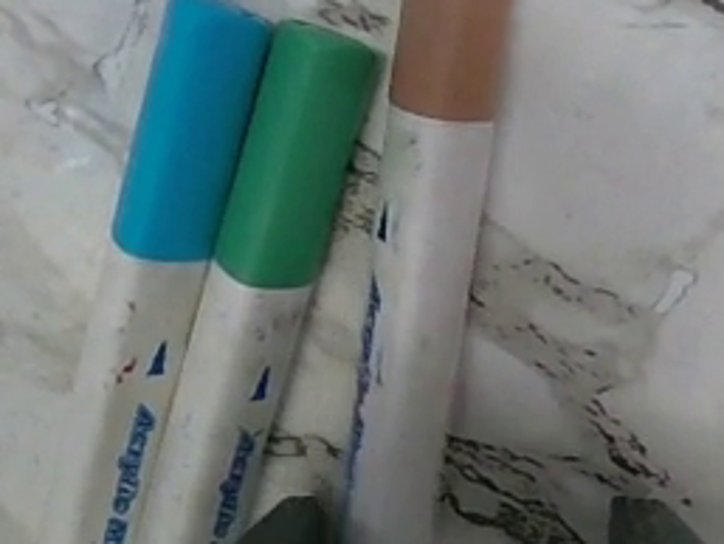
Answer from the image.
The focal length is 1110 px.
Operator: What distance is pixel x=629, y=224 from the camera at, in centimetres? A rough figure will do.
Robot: 14 centimetres.
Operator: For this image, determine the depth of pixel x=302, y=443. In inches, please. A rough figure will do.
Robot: 6 inches.
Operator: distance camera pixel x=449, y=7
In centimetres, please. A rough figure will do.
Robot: 13 centimetres.
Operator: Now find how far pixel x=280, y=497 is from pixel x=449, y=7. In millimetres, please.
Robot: 69 millimetres.
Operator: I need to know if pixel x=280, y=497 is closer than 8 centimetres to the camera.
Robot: No.
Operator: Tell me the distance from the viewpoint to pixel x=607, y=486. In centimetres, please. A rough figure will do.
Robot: 14 centimetres.
